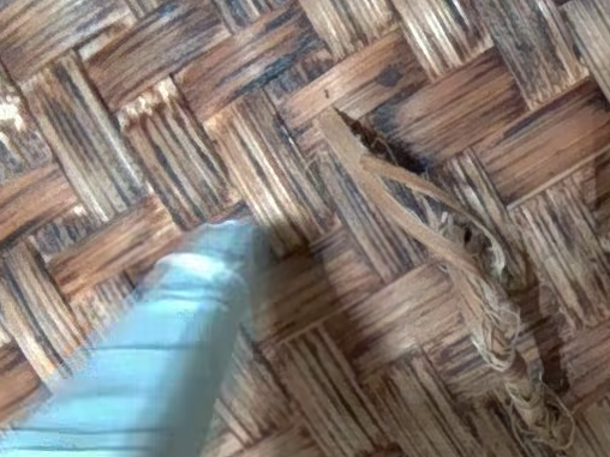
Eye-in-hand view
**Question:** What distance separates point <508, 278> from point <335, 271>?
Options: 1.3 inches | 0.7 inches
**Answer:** 1.3 inches

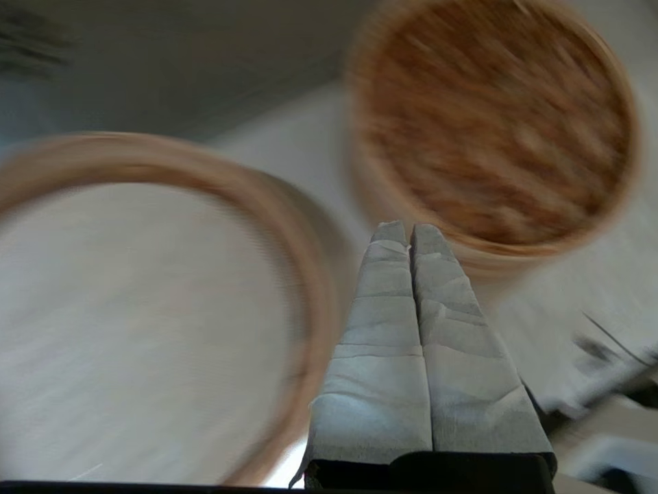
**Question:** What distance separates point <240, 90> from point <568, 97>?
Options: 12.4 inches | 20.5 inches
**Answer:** 12.4 inches

